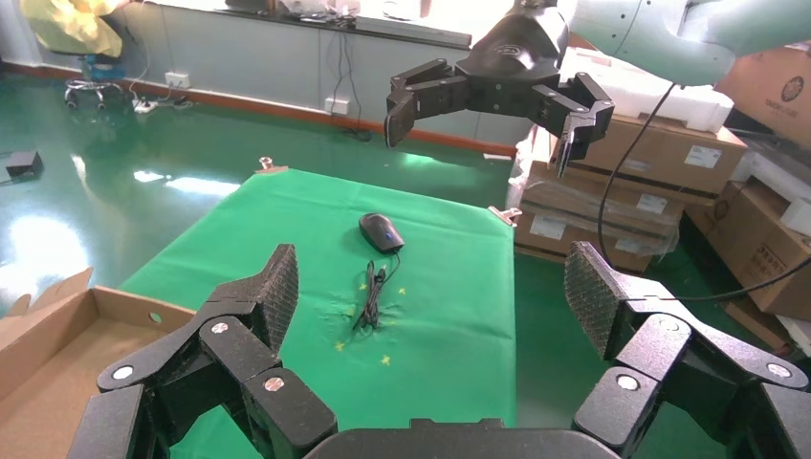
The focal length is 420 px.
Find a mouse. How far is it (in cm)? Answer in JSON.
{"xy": [382, 232], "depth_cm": 76.1}
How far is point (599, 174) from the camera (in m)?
1.71
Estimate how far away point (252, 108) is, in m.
3.17
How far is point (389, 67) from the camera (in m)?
2.77
